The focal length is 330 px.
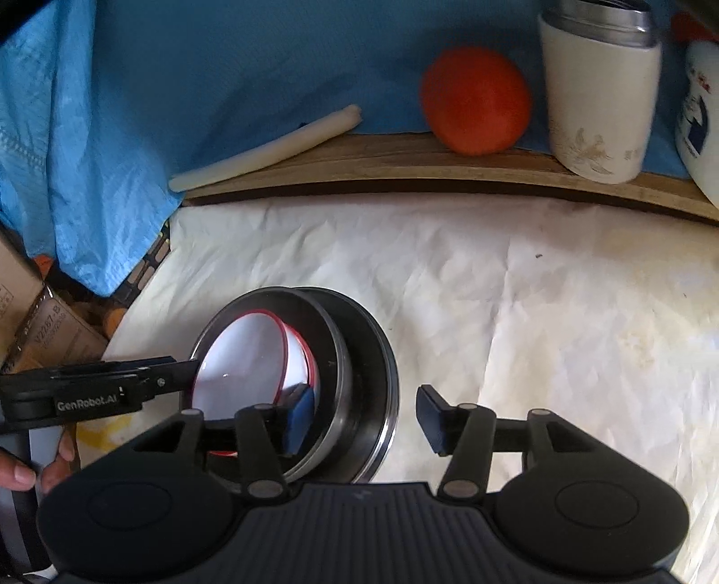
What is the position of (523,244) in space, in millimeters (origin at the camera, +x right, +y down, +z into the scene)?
(112, -48, 223)

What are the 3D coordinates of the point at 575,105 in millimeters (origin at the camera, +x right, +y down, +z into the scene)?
(105, -103, 123)

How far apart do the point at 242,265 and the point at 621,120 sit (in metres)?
0.336

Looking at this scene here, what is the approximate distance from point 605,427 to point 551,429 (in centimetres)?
11.9

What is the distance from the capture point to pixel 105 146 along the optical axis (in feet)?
0.800

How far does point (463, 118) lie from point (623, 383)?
183mm

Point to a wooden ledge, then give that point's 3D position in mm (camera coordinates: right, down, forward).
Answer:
(404, 165), at (26, -99, 216)

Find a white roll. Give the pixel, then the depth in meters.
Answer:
[265,148], 0.266 meters

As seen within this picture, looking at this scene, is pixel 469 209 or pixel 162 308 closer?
pixel 469 209

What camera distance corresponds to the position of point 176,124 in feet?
0.917

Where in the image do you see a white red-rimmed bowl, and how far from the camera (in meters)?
(242,359), 0.163 meters

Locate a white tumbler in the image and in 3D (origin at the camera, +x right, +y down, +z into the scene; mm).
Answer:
[597, 90], at (108, -103, 106)

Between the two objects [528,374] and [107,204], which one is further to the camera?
[107,204]

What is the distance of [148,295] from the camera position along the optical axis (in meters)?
0.362

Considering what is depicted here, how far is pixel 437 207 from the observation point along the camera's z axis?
0.259 metres

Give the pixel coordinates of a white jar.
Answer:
[701,112]

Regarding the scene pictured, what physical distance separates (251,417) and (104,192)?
0.353 metres

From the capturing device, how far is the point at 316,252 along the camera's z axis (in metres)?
0.296

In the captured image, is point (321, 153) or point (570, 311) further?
point (321, 153)

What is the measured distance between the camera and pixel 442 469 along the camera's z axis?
0.586ft

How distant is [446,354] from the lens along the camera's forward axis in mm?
211

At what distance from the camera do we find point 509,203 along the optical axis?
0.232m
